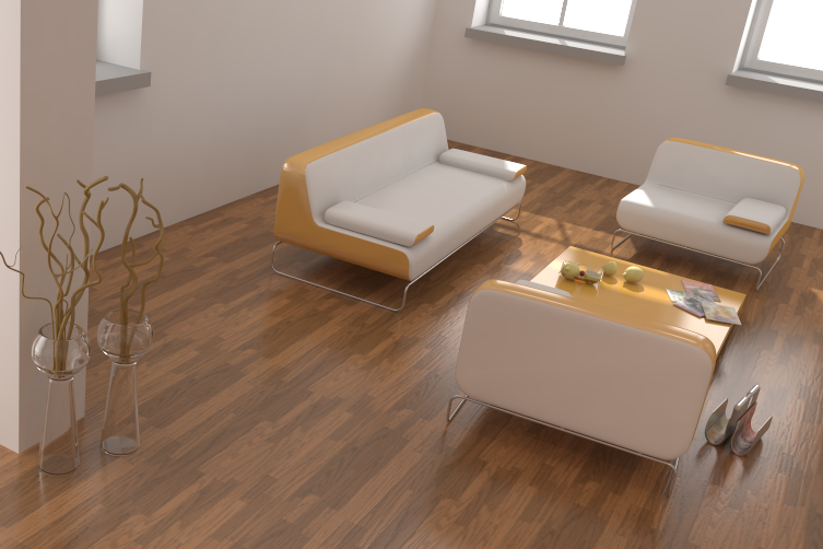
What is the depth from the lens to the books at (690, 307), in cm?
515.8
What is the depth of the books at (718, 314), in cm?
508.9
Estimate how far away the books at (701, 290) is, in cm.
539.2
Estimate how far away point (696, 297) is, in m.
5.262
